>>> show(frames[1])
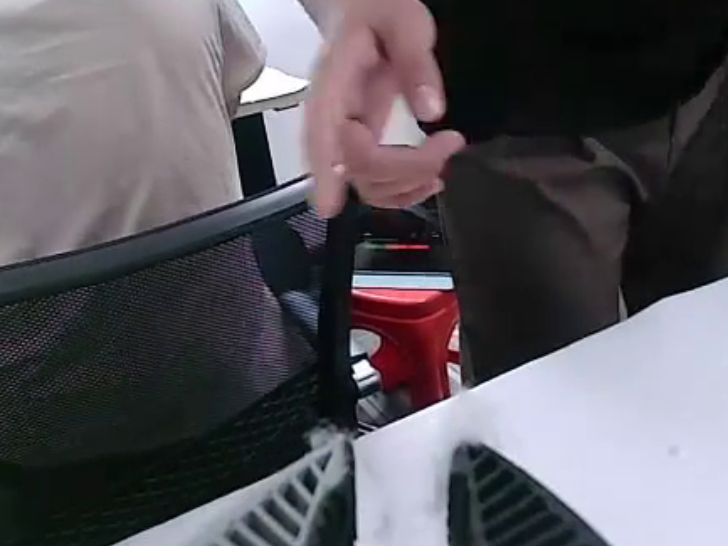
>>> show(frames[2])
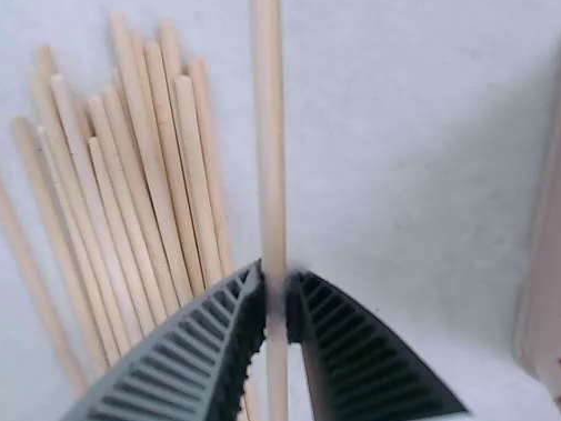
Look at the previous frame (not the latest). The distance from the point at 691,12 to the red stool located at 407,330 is 891 mm.
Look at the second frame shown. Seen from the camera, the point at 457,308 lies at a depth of 194 mm.
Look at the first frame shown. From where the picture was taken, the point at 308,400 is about 867 mm away.
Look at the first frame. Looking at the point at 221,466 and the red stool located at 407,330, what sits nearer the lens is the point at 221,466.
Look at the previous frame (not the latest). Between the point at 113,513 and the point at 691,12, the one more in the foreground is the point at 691,12.
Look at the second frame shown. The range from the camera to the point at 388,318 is 198 mm.
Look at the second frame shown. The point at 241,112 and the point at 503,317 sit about 127 mm from each other.
